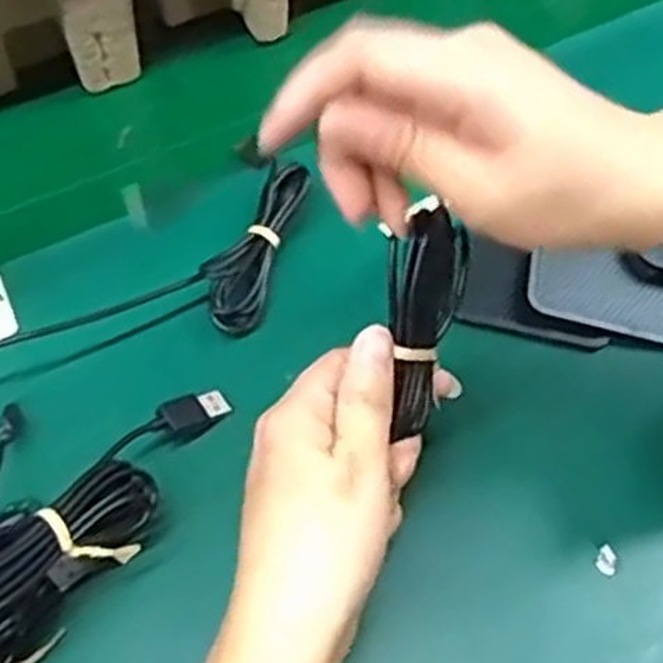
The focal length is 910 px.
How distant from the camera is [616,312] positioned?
0.42 metres

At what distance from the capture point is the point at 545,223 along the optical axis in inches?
10.76

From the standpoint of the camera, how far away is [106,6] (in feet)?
1.53

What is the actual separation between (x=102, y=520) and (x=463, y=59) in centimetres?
21.6

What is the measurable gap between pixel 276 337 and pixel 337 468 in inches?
5.31

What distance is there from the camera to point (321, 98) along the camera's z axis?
0.27 metres

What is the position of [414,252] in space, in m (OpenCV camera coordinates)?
(0.030, -0.029, 0.329)

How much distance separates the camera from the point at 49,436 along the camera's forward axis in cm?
40.6

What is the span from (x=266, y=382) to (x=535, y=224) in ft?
0.58

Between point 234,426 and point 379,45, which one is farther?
point 234,426

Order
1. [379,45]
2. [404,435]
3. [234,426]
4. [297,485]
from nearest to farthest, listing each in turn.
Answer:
[379,45] → [297,485] → [404,435] → [234,426]

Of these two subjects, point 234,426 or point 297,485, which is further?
point 234,426

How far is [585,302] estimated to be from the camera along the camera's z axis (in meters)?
0.42

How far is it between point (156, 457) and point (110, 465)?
0.03 meters

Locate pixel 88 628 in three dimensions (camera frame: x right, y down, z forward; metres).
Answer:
(-0.093, 0.113, 0.368)

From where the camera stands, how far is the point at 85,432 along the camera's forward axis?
0.41m

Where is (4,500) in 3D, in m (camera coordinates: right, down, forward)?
(-0.131, 0.067, 0.383)

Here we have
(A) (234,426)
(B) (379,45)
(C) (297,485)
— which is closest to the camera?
(B) (379,45)

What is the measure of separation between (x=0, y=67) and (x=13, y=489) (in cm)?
24.3

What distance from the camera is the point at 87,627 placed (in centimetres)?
36.8

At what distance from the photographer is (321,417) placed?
1.074 ft

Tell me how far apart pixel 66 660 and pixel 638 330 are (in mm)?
276

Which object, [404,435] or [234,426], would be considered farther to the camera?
[234,426]
